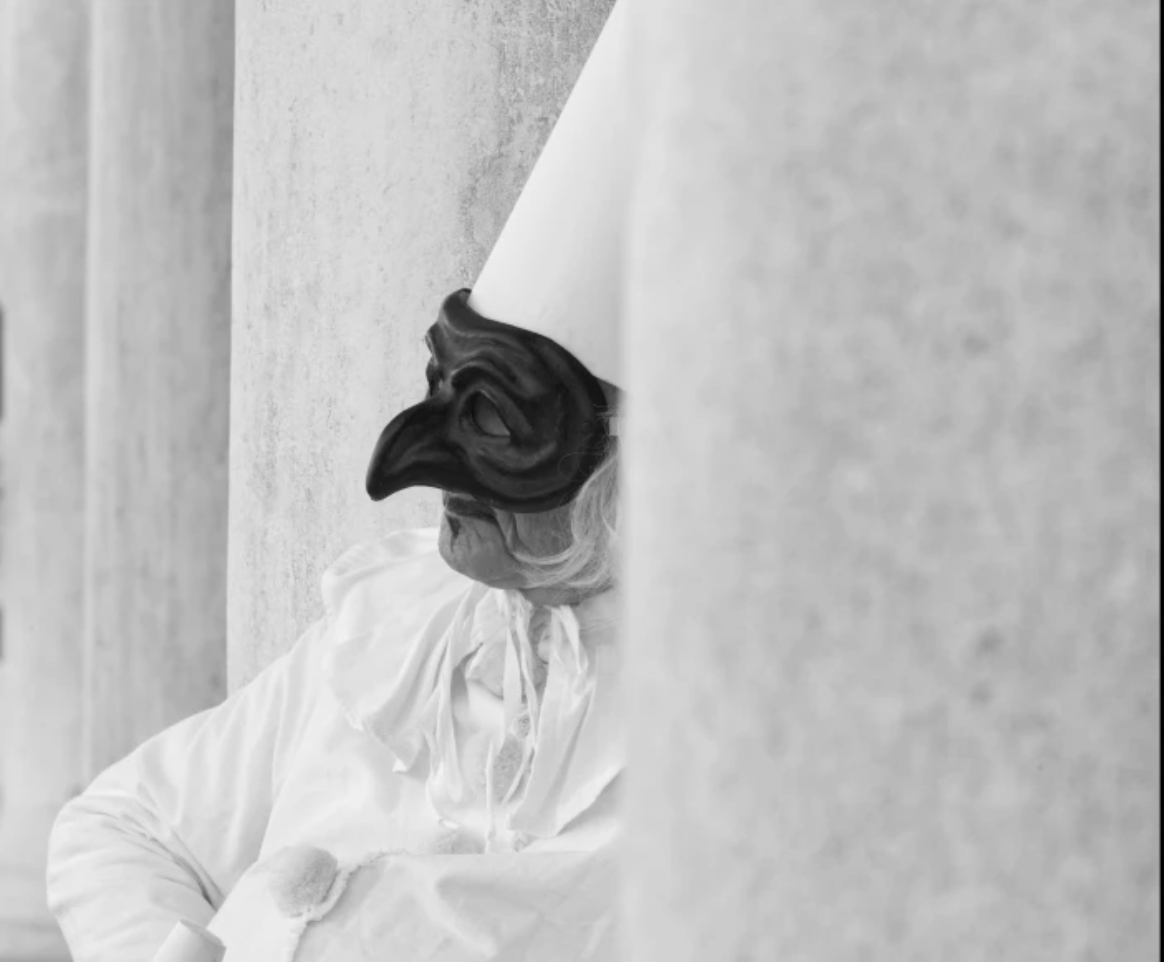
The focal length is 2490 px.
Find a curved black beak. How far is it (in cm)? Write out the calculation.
Position in the image: (413, 452)
Opposite edges: (375, 500), (447, 409)
Size in pixels = sqrt((447 - 375)^2 + (500 - 409)^2) = 116 px
True size ≈ 9.1 cm
Depth = focal length * true size / size in pixels = 2490 * 9.1 / 116 = 195.3 cm
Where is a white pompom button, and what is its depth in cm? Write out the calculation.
Position in the image: (302, 880)
Opposite edges: (278, 909), (323, 851)
Size in pixels = sqrt((323 - 278)^2 + (909 - 851)^2) = 73 px
True size ≈ 5.4 cm
Depth = focal length * true size / size in pixels = 2490 * 5.4 / 73 = 184.2 cm
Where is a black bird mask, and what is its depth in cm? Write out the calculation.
Position in the image: (495, 419)
Opposite edges: (381, 434), (605, 406)
Size in pixels = sqrt((605 - 381)^2 + (434 - 406)^2) = 226 px
True size ≈ 17.5 cm
Depth = focal length * true size / size in pixels = 2490 * 17.5 / 226 = 192.8 cm
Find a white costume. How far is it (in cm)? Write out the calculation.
Position in the image: (373, 788)
Opposite edges: (50, 893), (616, 709)
Size in pixels = sqrt((616 - 50)^2 + (893 - 709)^2) = 595 px
True size ≈ 49.7 cm
Depth = focal length * true size / size in pixels = 2490 * 49.7 / 595 = 208.0 cm
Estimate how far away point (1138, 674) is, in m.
1.002
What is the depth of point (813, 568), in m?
1.014
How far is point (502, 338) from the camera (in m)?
1.894
